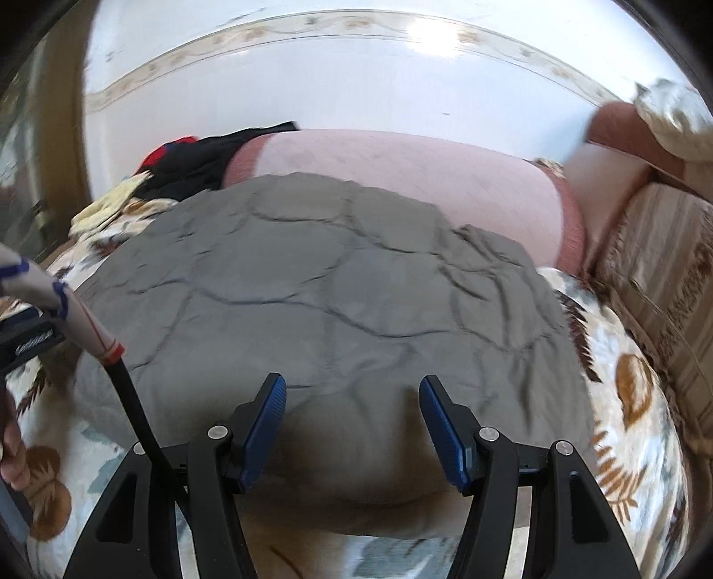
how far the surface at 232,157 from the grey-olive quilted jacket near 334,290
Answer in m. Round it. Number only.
0.55

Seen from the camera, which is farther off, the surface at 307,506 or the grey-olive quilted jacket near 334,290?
grey-olive quilted jacket near 334,290

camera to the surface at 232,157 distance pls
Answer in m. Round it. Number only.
0.52

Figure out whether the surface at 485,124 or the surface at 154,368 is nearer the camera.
surface at 154,368

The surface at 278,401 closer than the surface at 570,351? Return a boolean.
True

